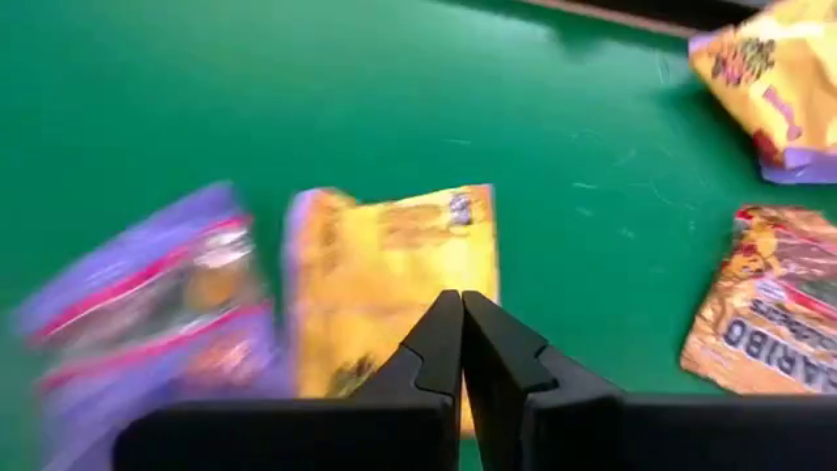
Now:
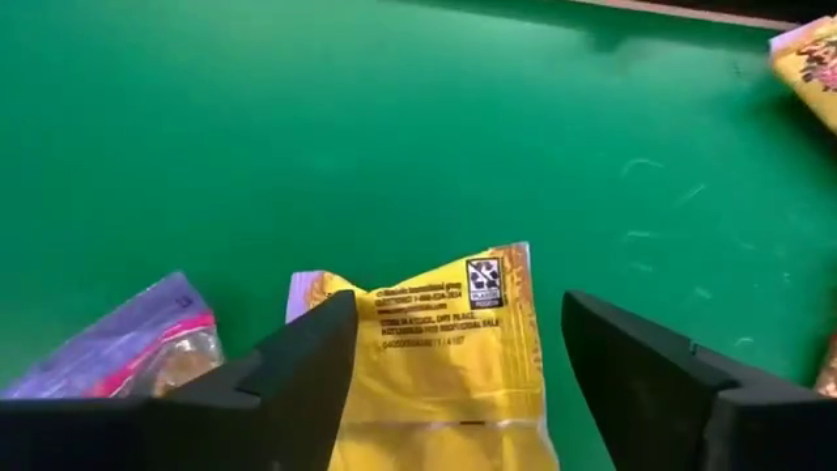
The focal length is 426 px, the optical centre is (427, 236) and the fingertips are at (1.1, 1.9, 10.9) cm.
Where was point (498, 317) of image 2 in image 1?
[468, 231]
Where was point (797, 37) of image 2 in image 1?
[707, 41]
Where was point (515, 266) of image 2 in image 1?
[482, 199]
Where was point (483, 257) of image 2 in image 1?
[458, 190]
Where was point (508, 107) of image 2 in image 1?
[487, 84]
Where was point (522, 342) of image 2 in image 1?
[483, 251]
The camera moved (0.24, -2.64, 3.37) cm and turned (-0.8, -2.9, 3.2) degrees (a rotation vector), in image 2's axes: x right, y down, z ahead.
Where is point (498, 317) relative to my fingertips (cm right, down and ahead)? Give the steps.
Match in image 1: (468, 231)
Lens distortion: small
Without the rotation = (468, 231) rotated by (0.8, 2.9, -3.2) degrees = (489, 222)
Disparity in y = 222 − 317 = -95 px
Pixels from centre = 222 − 236 = -14 px
Depth = (focal length × move down − pixels from centre × move ahead) / disparity = (426 × (-2.64) − (-14) × 3.37) / (-95) = (-1124.64 − (-47.18)) / (-95) = -1077.46 / (-95) = 11.3 cm
Right of the camera = (x − centre x) × depth / focal length = (498 − 427) × 11.3 / 426 = 1.9 cm
Down from the camera = (y − centre y) × depth / focal length = (317 − 236) × 11.3 / 426 = 2.1 cm
From the fingertips = (right, down, depth) − fingertips = (1.9, 2.1, 11.3) − (1.1, 1.9, 10.9) = (0.8, 0.2, 0.4) cm
Between the fingers? yes
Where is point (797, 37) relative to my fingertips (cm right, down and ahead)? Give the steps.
Match in image 1: (707, 41)
Lens distortion: small
Without the rotation = (707, 41) rotated by (0.8, 2.9, -3.2) degrees = (729, 10)
Disparity in x = 729 − 797 = -68 px
Pixels from centre = 729 − 427 = 302 px
Depth = (focal length × move right − pixels from centre × move ahead) / disparity = (426 × 0.24 − 302 × 3.37) / (-68) = (102.24 − 1017.74) / (-68) = -915.5 / (-68) = 13.5 cm
Right of the camera ≈ 11.9 cm
Down from the camera ≈ -6.4 cm
From the fingertips = (right, down, depth) − fingertips = (11.9, -6.4, 13.5) − (1.1, 1.9, 10.9) = (10.8, -8.3, 2.6) cm
Between the fingers? no
